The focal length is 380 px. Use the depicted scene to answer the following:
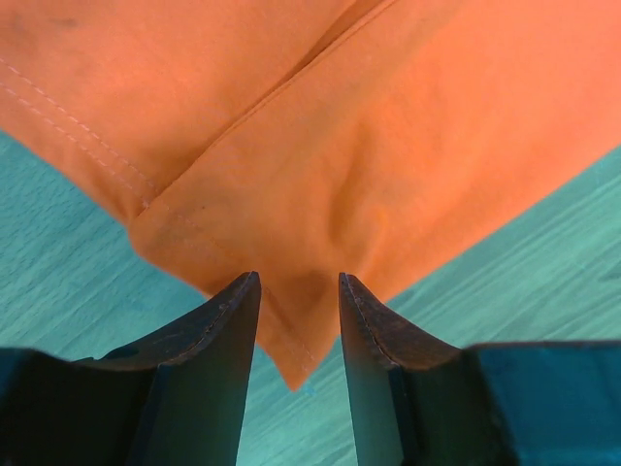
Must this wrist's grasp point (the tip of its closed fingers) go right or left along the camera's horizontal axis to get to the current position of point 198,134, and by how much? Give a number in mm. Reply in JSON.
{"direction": "left", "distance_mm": 36}

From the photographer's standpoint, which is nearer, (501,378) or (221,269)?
(501,378)

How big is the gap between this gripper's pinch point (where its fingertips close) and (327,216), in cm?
2.9

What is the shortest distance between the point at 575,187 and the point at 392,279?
0.096 metres

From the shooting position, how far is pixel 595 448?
2.8 cm

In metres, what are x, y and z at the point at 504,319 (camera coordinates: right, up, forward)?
(0.104, -0.044, 0.206)

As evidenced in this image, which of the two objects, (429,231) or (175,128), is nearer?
(175,128)

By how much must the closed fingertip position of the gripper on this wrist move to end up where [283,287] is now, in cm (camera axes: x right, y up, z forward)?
(-0.7, -0.5, 1.7)

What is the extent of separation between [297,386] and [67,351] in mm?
107

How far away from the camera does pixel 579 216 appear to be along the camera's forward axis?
18.3 centimetres

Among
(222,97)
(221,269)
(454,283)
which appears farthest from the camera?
(454,283)

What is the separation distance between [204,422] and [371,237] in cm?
10.4

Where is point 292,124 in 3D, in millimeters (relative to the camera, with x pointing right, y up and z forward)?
(-7, 41, 136)

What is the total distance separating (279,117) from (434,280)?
0.108 m

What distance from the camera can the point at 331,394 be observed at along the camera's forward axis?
211 millimetres

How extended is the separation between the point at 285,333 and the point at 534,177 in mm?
131

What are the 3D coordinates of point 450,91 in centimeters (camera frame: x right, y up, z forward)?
(5.2, 5.5, 14.2)

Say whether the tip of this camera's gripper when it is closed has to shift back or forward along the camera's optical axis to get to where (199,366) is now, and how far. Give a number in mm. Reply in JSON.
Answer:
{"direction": "back", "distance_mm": 79}

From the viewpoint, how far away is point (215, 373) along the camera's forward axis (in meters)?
0.082

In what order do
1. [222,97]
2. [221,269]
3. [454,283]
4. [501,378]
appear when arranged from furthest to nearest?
[454,283], [221,269], [222,97], [501,378]

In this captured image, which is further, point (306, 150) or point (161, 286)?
point (161, 286)

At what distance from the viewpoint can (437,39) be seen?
132 mm

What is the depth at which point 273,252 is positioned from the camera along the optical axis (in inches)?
6.24

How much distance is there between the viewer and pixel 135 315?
16.9cm

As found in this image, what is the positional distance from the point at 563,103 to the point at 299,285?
133 millimetres

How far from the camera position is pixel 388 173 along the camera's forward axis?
15.1cm

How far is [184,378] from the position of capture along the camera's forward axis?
6.3 centimetres
